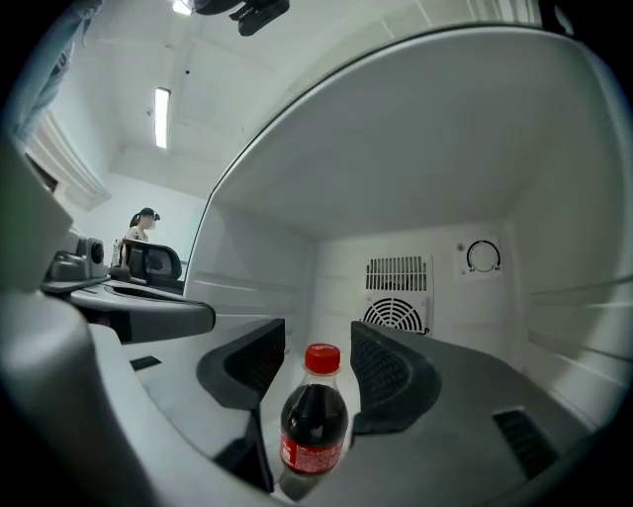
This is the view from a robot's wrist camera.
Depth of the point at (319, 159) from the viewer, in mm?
around 110 mm
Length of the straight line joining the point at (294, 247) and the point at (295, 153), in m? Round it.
around 0.19 m
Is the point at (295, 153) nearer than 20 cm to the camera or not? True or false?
true
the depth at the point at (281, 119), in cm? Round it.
around 8 cm
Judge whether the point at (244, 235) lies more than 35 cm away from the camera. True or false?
false
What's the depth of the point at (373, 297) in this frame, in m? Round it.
around 0.21 m
